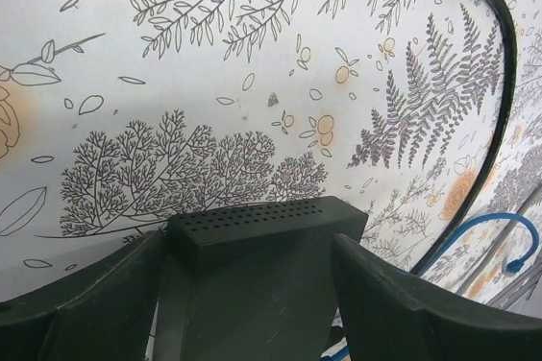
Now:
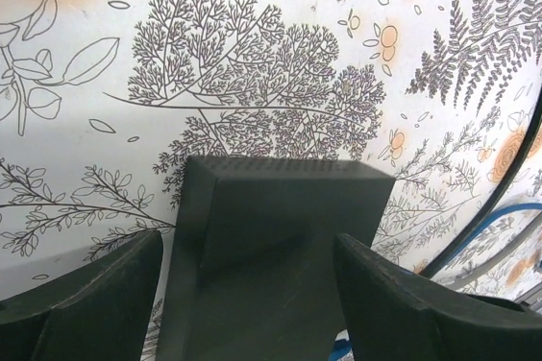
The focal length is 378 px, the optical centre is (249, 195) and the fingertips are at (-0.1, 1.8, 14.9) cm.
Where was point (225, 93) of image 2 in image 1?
[161, 209]
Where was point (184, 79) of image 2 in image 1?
[117, 206]
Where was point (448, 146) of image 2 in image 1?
[396, 201]
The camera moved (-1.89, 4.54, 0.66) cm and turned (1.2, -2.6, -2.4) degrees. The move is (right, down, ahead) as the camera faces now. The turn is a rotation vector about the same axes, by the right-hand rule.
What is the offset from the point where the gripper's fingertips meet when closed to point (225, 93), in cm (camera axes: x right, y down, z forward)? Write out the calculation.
Match in image 1: (161, 209)
Lens distortion: small
Corrected for the turn = (161, 209) rotated by (-1.2, 2.6, 2.4) degrees = (178, 213)
Parallax in y = 213 − 93 = 120 px
Pixels from centre = 213 − 195 = 18 px
Depth = (focal length × move down − pixels from centre × move ahead) / parallax = (378 × 4.54 − 18 × 0.66) / 120 = (1716.12 − 11.88) / 120 = 1704.24 / 120 = 14.2 cm
Right of the camera = (x − centre x) × depth / focal length = (225 − 249) × 14.2 / 378 = -0.9 cm
Down from the camera = (y − centre y) × depth / focal length = (93 − 195) × 14.2 / 378 = -3.8 cm
From the fingertips = (right, down, depth) − fingertips = (-0.9, -3.8, 14.2) − (-0.1, 1.8, 14.9) = (-0.8, -5.6, -0.7) cm
Would the fingertips close on that exact spot? no
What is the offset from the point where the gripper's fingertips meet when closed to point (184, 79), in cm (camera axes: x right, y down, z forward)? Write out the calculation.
Match in image 1: (117, 206)
Lens distortion: small
Corrected for the turn = (117, 206) rotated by (-1.2, 2.6, 2.4) degrees = (135, 209)
Parallax in y = 209 − 79 = 130 px
Pixels from centre = 209 − 195 = 14 px
Depth = (focal length × move down − pixels from centre × move ahead) / parallax = (378 × 4.54 − 14 × 0.66) / 130 = (1716.12 − 9.24) / 130 = 1706.88 / 130 = 13.1 cm
Right of the camera = (x − centre x) × depth / focal length = (184 − 249) × 13.1 / 378 = -2.3 cm
Down from the camera = (y − centre y) × depth / focal length = (79 − 195) × 13.1 / 378 = -4.0 cm
From the fingertips = (right, down, depth) − fingertips = (-2.3, -4.0, 13.1) − (-0.1, 1.8, 14.9) = (-2.2, -5.8, -1.8) cm
Would the fingertips close on that exact spot? no
